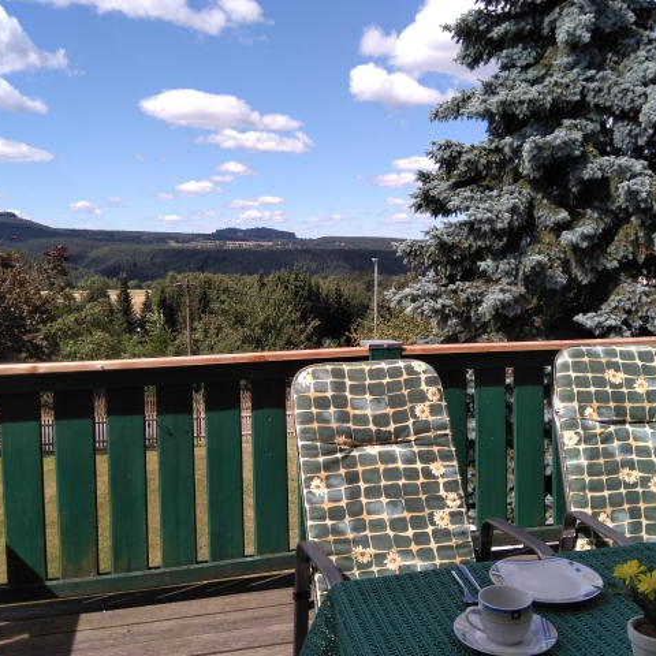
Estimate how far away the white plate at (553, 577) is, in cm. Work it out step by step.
Edges: (491, 579), (603, 580)
Actual size ≈ 19.9 cm
Size in the image = sqrt((603 - 491)^2 + (580 - 579)^2) = 112 px
Focal length ≈ 720 px
Depth = focal length * actual size / size in the image = 720 * 19.9 / 112 = 127.9 cm
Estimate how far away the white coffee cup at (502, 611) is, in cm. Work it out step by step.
Edges: (506, 585), (506, 645)
Actual size ≈ 8.8 cm
Size in the image = 645 - 585 = 60 px
Depth = focal length * actual size / size in the image = 720 * 8.8 / 60 = 105.6 cm
